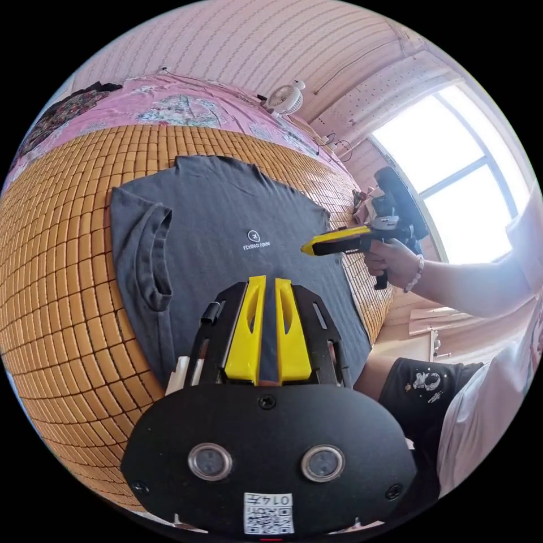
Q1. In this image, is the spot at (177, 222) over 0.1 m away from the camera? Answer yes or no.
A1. Yes

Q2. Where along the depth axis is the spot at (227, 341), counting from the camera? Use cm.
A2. Roughly 7 cm

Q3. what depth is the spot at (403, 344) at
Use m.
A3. Roughly 1.25 m

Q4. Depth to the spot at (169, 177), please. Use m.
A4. Roughly 0.22 m

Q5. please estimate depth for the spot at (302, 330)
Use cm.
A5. Roughly 8 cm

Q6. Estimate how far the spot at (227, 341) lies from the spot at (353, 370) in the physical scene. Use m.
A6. Roughly 0.40 m

